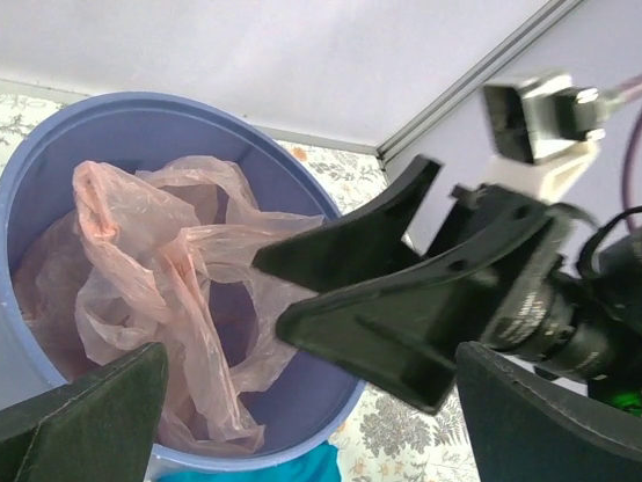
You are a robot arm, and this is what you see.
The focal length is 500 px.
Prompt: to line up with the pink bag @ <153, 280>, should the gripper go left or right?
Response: Left

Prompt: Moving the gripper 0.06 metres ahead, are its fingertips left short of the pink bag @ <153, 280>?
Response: Yes

